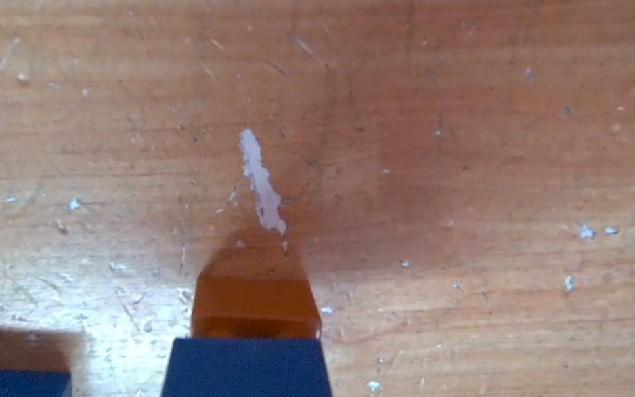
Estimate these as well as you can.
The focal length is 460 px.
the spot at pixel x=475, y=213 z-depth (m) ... 0.133
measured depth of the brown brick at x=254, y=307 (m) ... 0.113
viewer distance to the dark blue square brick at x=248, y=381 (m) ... 0.082
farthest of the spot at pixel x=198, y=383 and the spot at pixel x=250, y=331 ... spot at pixel x=250, y=331
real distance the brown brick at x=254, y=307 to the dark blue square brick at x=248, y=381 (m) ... 0.032
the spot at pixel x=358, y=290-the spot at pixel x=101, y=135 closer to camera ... spot at pixel x=101, y=135
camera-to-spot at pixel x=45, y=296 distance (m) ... 0.117
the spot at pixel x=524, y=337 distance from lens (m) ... 0.146
